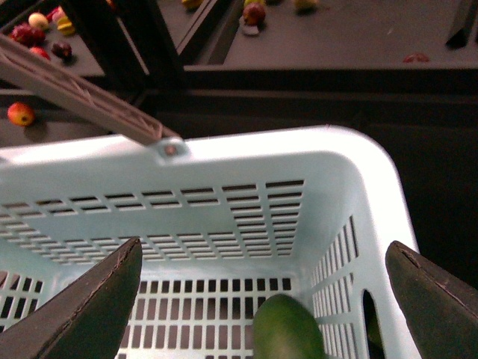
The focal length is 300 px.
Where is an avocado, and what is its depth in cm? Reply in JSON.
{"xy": [287, 329], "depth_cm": 26.6}
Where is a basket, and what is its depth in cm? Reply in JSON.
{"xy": [225, 160], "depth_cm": 17.9}
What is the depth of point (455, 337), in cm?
7.2
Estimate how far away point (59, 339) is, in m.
0.060
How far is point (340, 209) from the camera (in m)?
0.198
